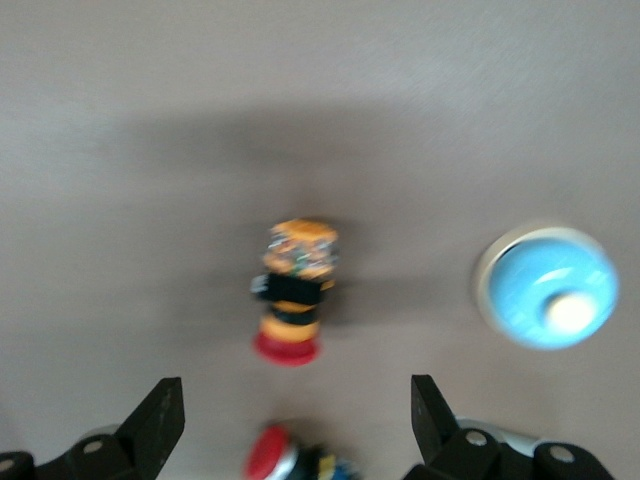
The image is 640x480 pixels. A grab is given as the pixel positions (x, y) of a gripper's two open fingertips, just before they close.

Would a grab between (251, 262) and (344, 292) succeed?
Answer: Yes

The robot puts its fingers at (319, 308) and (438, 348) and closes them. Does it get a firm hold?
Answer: No

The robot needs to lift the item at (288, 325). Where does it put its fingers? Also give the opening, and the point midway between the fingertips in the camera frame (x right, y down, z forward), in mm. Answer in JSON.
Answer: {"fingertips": [[244, 271], [349, 294]], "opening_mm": 63, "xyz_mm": [-15, 24, 228]}

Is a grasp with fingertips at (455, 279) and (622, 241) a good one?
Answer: Yes

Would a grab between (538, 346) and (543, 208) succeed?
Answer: Yes

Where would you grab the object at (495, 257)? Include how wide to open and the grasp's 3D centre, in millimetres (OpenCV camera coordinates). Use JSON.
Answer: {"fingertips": [[479, 329], [601, 229]], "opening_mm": 81, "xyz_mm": [116, 22, 207]}

